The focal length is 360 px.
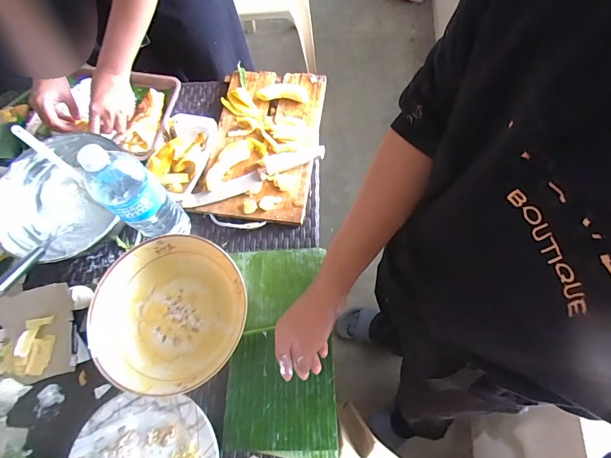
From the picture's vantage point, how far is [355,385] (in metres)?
1.208

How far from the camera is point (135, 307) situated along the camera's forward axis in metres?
0.603

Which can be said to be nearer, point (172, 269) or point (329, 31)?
point (172, 269)

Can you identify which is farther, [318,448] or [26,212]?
[26,212]

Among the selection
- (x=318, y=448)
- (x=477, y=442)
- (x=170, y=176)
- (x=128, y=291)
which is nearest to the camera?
(x=318, y=448)

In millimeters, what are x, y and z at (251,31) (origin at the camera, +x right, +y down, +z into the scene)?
(-254, -931, 1702)

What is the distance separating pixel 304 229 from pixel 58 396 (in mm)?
479

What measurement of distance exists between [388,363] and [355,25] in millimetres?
1497

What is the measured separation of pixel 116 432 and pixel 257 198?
1.397 feet

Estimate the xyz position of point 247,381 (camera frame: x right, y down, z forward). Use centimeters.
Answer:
(-9.1, 24.0, 56.8)

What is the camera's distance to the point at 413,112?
1.198ft

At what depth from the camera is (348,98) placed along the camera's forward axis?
1.555m

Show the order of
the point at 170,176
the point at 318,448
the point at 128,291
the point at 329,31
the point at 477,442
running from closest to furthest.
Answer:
the point at 318,448, the point at 128,291, the point at 170,176, the point at 477,442, the point at 329,31

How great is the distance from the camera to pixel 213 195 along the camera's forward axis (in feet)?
2.173

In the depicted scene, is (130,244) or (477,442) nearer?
(130,244)

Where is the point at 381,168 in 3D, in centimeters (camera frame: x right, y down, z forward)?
(8.2, -6.6, 39.0)

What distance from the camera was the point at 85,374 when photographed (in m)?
0.580

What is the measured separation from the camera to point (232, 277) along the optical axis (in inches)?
23.37

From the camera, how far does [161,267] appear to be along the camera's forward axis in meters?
0.621

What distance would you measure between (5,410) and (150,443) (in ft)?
0.790

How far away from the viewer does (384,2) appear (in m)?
1.754

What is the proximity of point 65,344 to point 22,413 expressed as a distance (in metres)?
0.111

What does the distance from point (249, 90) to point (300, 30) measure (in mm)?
832
